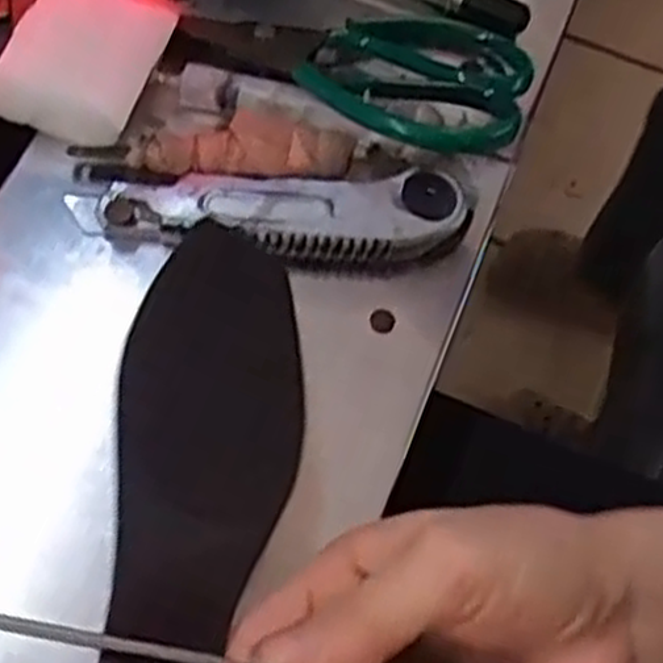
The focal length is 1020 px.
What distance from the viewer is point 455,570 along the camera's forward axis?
27.7cm

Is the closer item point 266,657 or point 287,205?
point 266,657

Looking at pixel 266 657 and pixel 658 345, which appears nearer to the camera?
pixel 266 657

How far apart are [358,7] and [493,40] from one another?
80mm

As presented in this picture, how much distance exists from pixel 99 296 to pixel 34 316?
2.6 cm

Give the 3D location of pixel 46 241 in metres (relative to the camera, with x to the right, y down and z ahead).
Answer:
(-0.118, -0.038, 0.418)

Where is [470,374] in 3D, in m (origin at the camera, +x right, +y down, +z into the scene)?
(0.179, 0.054, 1.333)

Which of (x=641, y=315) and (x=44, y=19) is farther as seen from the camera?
(x=641, y=315)

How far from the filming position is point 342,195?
16.56 inches

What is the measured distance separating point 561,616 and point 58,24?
0.32m

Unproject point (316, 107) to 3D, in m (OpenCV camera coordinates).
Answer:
(-0.007, -0.097, 0.435)

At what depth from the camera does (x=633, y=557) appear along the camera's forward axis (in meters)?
0.31

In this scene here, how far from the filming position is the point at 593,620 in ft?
0.96

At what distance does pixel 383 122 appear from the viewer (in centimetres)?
41.9

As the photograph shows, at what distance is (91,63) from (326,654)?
277mm

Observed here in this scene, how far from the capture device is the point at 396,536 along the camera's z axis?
1.002 feet

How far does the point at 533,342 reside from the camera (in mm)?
1305

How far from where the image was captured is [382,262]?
429 millimetres

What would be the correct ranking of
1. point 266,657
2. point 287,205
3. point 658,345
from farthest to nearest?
point 658,345, point 287,205, point 266,657

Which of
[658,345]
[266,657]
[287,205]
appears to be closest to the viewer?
[266,657]

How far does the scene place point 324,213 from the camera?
0.41m

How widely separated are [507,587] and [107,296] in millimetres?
203

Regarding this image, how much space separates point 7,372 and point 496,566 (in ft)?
0.68
